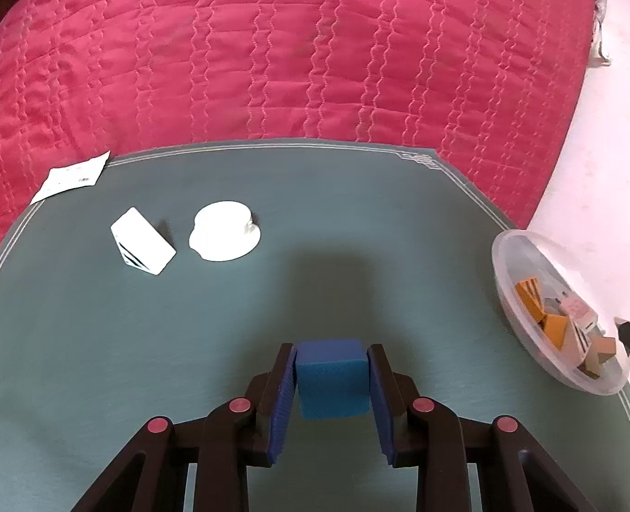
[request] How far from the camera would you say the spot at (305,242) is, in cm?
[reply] approx. 26.6cm
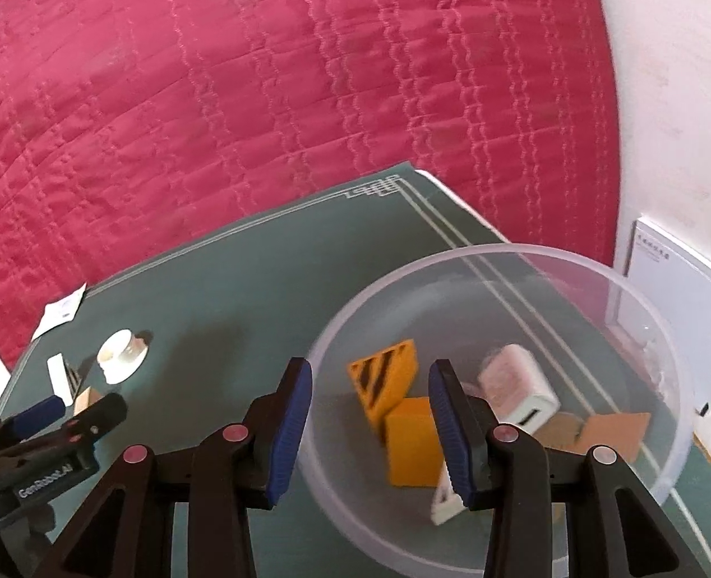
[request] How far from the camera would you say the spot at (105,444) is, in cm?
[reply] approx. 22.5cm
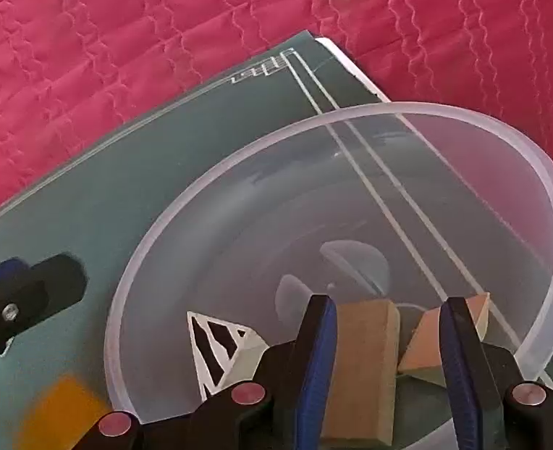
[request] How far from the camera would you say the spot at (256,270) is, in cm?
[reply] approx. 25.0cm
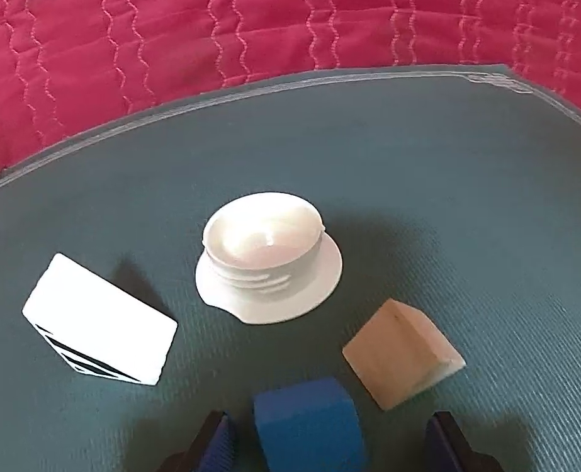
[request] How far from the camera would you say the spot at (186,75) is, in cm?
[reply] approx. 37.1cm
